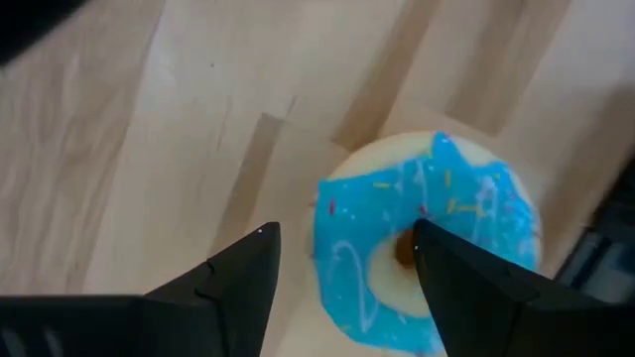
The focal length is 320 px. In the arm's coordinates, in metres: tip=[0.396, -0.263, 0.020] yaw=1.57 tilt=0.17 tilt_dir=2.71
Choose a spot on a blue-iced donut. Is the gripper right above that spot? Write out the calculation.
Blue-iced donut: at (454, 189)
Going straight down, the gripper lands at: (349, 237)
Gap right in the picture ≈ 0.031 m
Gap up in the picture ≈ 0.019 m
Picture right, in the arm's axes = (cos(yaw), sin(yaw)) = (cos(1.57), sin(1.57)) = (0.001, 1.000)
Picture up, in the arm's axes = (-sin(yaw), cos(yaw)) = (-1.000, 0.001)
Move = gap right × picture right + gap up × picture up = 0.031 × (0.001, 1.000) + 0.019 × (-1.000, 0.001) = (-0.019, 0.031) m
New position = tip + move = (0.396, -0.263) + (-0.019, 0.031) = (0.377, -0.232) m
Distance to move = √((-0.019)² + 0.031²) = 0.036 m
Lined up (within 0.02 m)? 0.036 ≥ 0.02, so no
